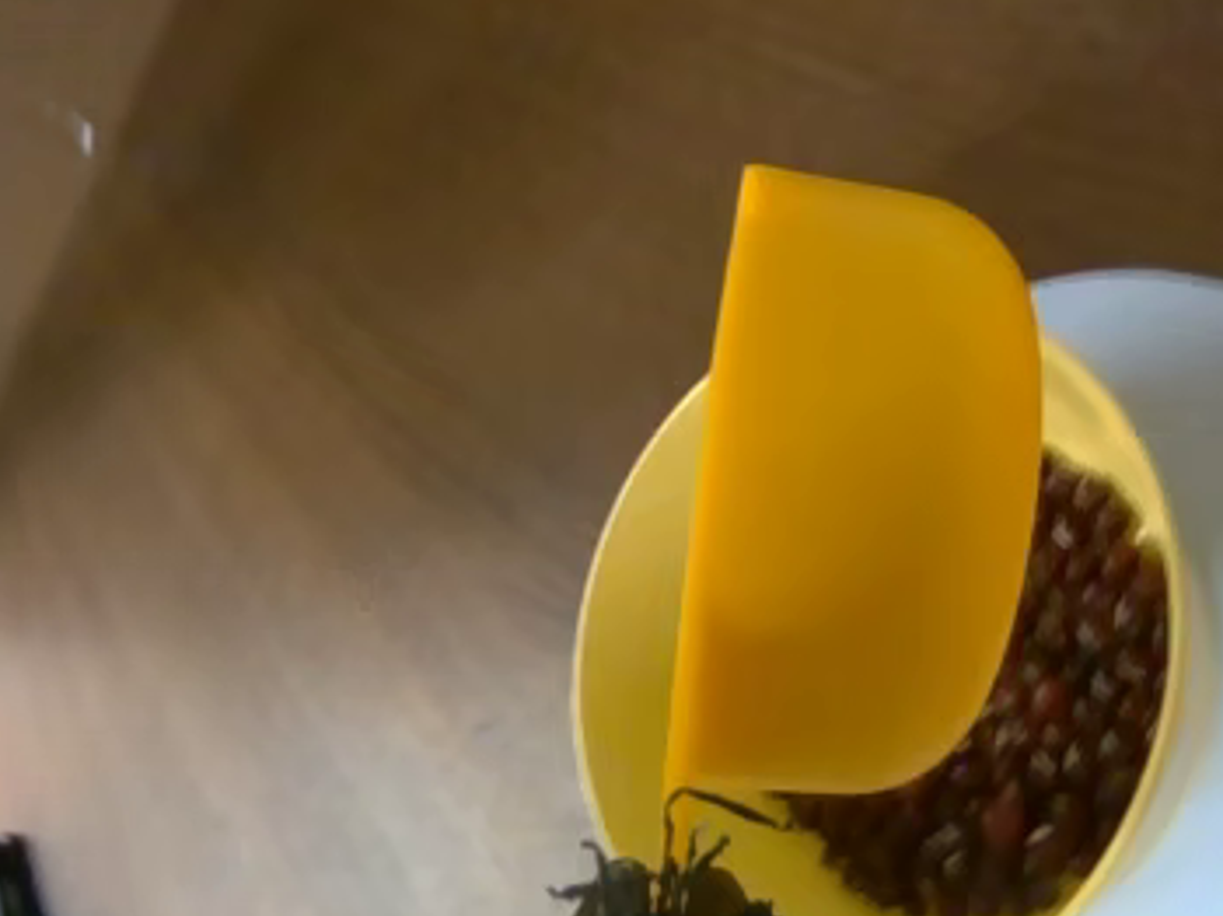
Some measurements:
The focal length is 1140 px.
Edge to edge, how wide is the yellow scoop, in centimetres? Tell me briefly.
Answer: 3.5cm, roughly.
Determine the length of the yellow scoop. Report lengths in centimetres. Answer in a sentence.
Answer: That's around 6.4cm.
